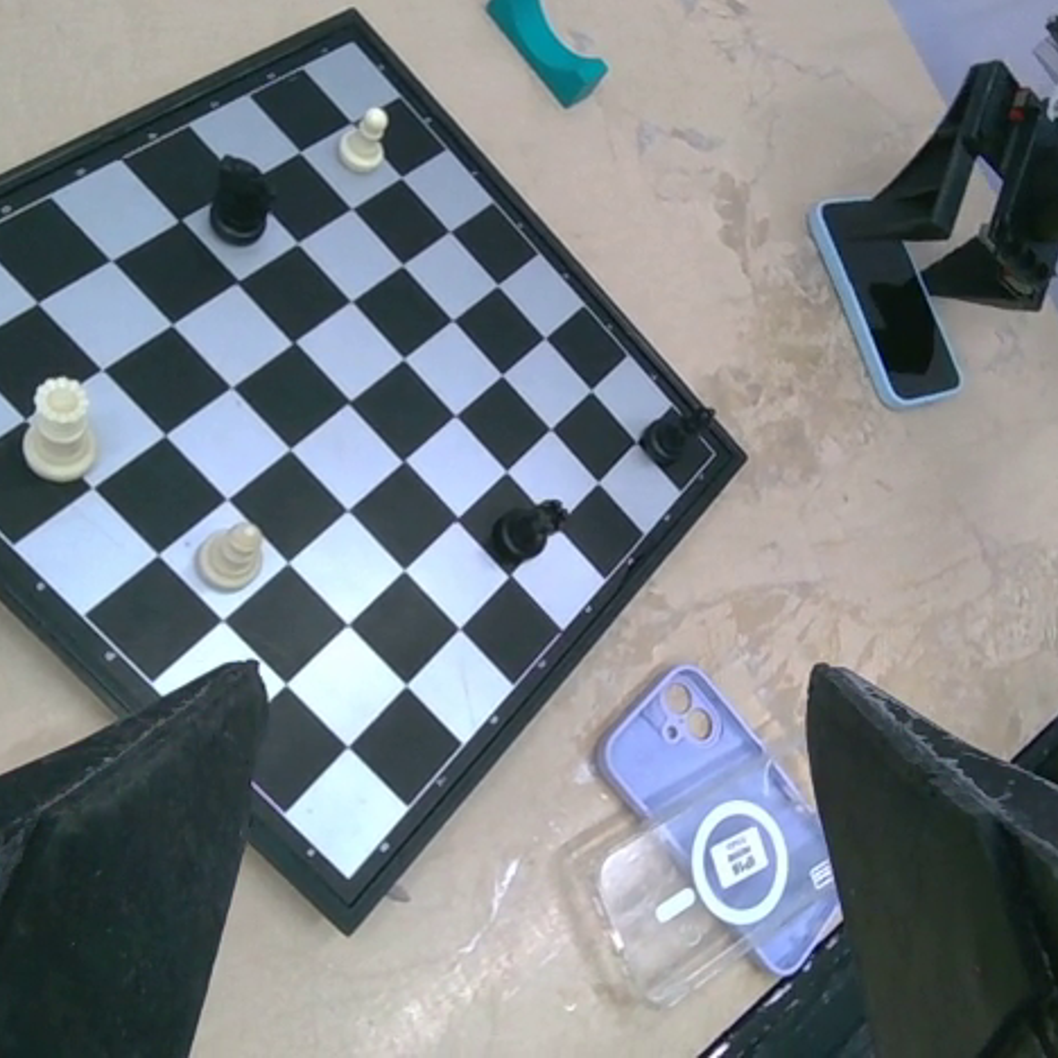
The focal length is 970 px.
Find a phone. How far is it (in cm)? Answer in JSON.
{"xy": [873, 272], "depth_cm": 65.6}
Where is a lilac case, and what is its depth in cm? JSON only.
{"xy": [654, 762], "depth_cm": 47.7}
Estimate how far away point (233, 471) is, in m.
0.400
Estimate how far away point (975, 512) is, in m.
0.654
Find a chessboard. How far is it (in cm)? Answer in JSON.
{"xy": [369, 378], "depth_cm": 44.2}
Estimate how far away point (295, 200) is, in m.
0.450
